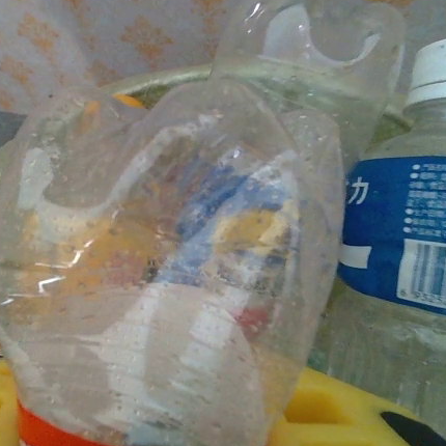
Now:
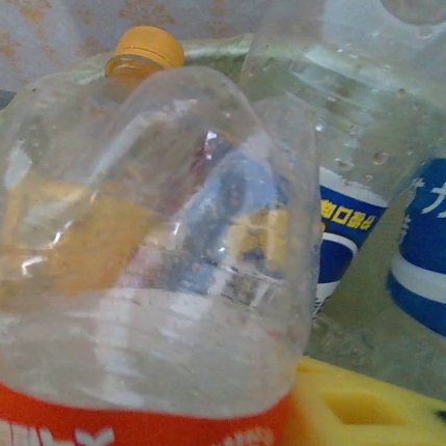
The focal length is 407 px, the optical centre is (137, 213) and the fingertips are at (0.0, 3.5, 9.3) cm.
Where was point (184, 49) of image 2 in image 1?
[171, 75]
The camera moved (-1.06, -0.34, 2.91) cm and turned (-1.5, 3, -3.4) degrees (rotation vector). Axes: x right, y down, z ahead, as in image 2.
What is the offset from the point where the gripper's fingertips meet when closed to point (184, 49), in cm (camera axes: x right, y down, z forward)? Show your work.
Match in image 1: (171, 75)
Lens distortion: small
With the camera's turn undone = (171, 75) rotated by (1.5, -3, 3.4) degrees = (158, 65)
Disparity in x = 158 - 184 = -26 px
Pixels from centre = 158 - 137 = 21 px
Depth = (focal length * move right - pixels from centre * move ahead) / disparity = (407 * (-1.06) - 21 * 2.91) / (-26) = (-431.42 - 61.11) / (-26) = -492.53 / (-26) = 18.9 cm
Right of the camera = (x - centre x) * depth / focal length = (184 - 137) * 18.9 / 407 = 2.2 cm
Down from the camera = (y - centre y) * depth / focal length = (49 - 213) * 18.9 / 407 = -7.6 cm
From the fingertips = (right, down, depth) - fingertips = (2.2, -7.6, 18.9) - (0.0, 3.5, 9.3) = (2.2, -11.1, 9.6) cm
Between the fingers? no
